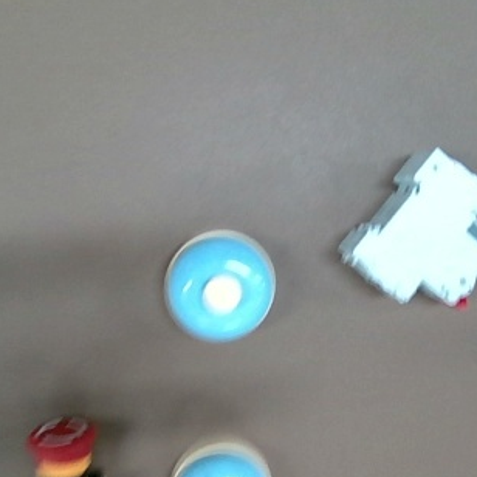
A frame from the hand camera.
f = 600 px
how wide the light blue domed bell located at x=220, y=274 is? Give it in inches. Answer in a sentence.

I'd say 2.4 inches.

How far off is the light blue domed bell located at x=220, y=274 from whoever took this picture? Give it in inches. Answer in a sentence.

The light blue domed bell located at x=220, y=274 sits about 12.8 inches away.

